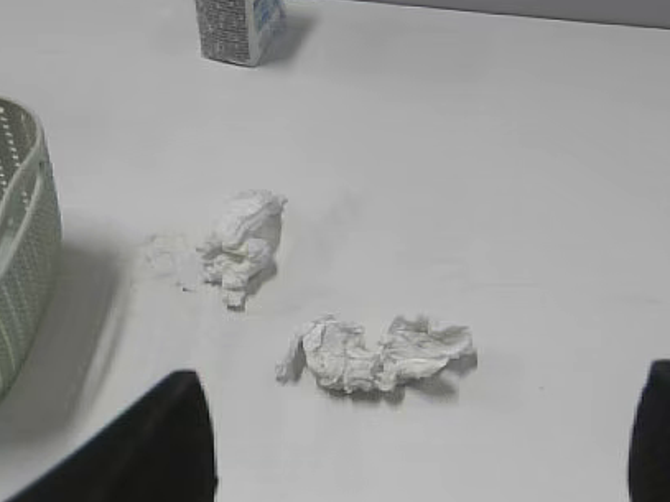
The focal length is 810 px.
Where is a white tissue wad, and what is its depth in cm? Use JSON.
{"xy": [417, 348], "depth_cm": 41.4}
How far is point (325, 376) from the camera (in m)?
0.397
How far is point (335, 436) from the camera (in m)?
0.383
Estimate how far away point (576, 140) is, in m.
0.537
